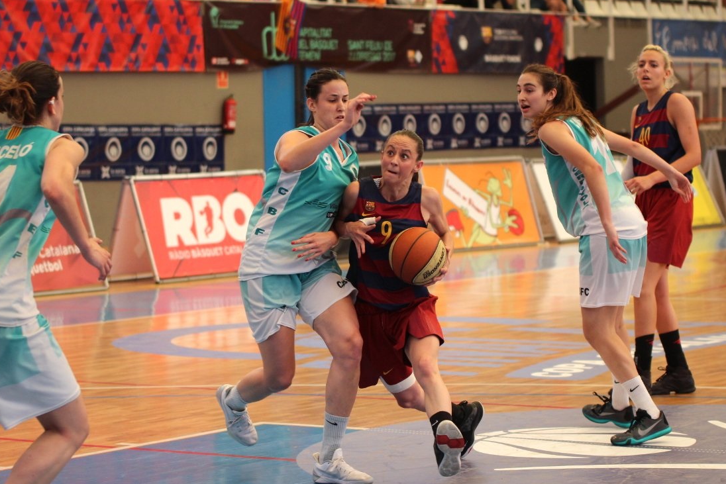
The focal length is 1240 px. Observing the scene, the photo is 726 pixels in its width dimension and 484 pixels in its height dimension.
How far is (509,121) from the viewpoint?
23.2 meters

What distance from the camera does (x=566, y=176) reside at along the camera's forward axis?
6.29 metres

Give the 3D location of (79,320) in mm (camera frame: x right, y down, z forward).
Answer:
(-2755, 765, 12021)

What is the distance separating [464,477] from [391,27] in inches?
625

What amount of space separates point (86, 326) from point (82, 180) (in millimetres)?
6038

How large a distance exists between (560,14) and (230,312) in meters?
13.0

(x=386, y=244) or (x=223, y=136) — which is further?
(x=223, y=136)

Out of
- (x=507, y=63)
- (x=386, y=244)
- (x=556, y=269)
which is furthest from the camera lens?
(x=507, y=63)

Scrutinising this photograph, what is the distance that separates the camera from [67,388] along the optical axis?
14.3 feet

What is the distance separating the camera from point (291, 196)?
5.74 meters

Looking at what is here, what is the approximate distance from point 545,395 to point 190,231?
28.9ft

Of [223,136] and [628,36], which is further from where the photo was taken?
[628,36]

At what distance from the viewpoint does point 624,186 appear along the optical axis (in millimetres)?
6455

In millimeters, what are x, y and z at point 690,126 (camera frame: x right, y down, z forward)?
(1996, -707, 7552)

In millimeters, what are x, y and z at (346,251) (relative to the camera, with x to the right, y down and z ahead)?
(-222, 127, 16970)

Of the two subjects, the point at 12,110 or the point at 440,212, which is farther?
the point at 440,212

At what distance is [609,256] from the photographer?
6200 millimetres

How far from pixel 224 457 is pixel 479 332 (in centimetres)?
473

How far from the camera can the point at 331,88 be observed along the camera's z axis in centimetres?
572

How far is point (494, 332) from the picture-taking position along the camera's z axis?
10.6 meters

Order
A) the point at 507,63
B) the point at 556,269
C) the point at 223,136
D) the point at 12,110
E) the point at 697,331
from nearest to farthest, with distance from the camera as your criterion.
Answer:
the point at 12,110 < the point at 697,331 < the point at 556,269 < the point at 223,136 < the point at 507,63

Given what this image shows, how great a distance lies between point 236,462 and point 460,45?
16.8 meters

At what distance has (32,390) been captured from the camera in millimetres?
4309
